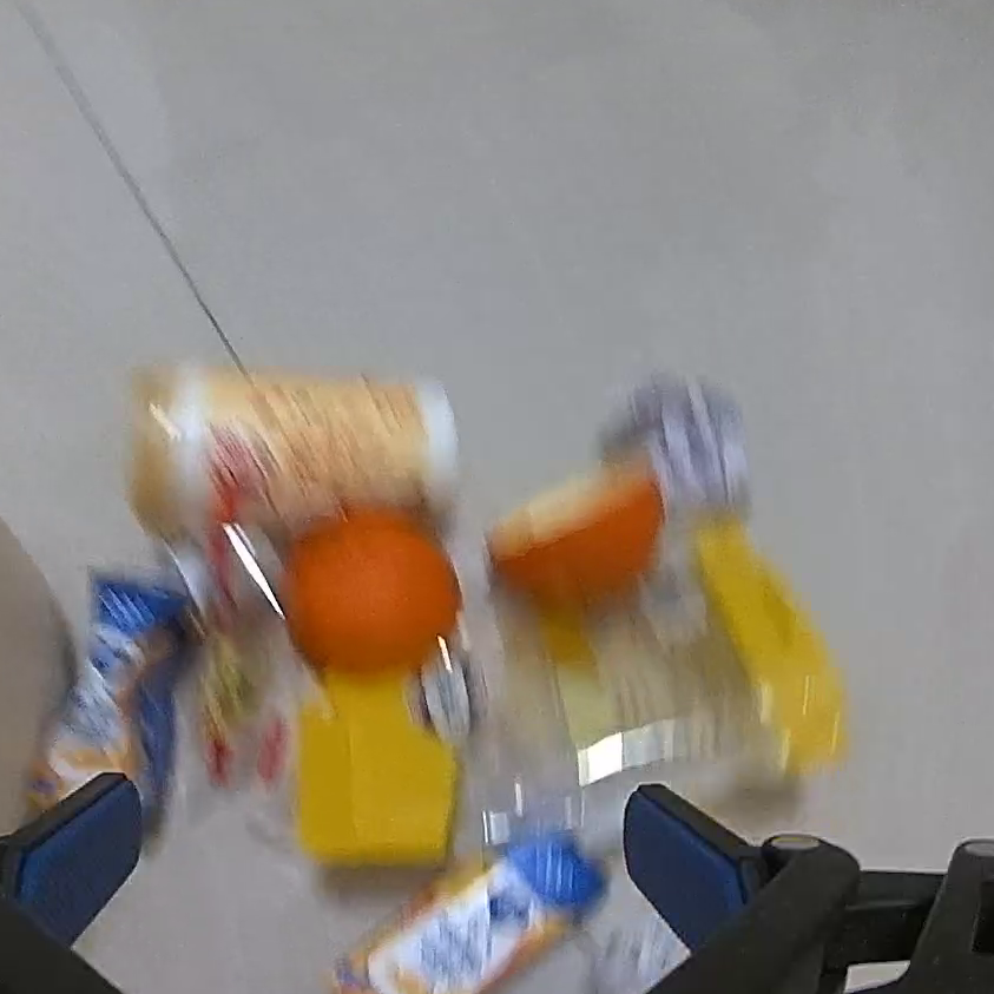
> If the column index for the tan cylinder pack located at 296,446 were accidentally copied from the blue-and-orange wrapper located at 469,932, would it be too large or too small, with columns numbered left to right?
too large
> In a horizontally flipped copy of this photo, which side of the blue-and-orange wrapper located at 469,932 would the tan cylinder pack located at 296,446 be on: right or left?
right
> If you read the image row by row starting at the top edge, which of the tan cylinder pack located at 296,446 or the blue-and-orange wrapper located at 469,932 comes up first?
the tan cylinder pack
